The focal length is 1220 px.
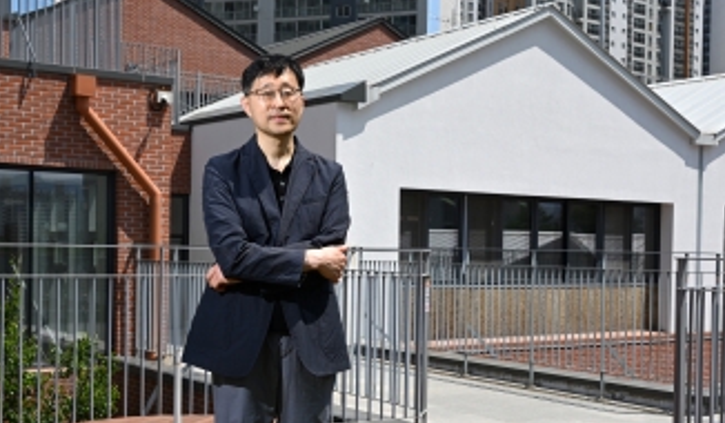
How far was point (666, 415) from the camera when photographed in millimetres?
12500

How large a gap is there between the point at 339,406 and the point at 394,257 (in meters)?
7.25

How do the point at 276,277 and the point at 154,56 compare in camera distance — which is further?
the point at 154,56

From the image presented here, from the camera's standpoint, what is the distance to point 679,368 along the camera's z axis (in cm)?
762

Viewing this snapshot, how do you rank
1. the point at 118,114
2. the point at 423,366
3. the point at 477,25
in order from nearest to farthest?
the point at 423,366 → the point at 118,114 → the point at 477,25

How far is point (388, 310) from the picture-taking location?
10.6m

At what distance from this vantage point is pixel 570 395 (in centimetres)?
1402

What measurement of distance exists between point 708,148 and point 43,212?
11891mm

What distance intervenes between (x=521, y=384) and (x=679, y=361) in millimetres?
7287

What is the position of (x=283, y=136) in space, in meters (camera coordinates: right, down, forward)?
(-0.25, -0.24, 3.98)

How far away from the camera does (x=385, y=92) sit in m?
17.2

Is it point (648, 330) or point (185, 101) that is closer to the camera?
point (648, 330)

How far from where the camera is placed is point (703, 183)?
21.6 meters

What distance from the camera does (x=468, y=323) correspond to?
52.7 feet

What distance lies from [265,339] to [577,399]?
1029 centimetres

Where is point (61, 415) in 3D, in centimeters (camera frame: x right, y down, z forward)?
(-254, 172, 1033)

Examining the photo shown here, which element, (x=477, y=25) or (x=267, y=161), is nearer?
(x=267, y=161)

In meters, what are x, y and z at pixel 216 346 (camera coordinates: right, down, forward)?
(-0.45, 0.42, 3.77)

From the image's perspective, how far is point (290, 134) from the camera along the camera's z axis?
4.02 meters

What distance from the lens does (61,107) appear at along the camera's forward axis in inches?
604

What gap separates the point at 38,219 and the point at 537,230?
26.9 feet

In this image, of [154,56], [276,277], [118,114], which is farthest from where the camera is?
[154,56]

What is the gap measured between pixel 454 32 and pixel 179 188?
5148 mm
